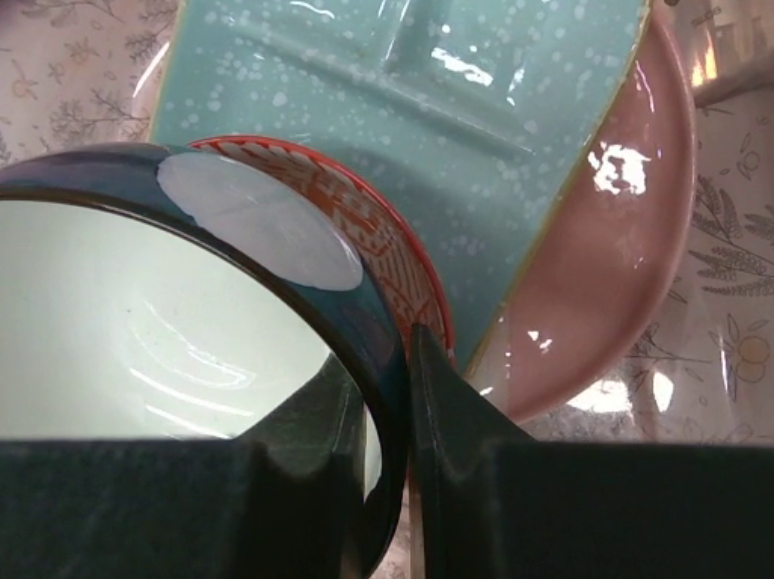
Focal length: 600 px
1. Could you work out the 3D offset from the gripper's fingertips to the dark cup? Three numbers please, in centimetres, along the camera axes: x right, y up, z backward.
(-6.4, 0.1, -0.2)
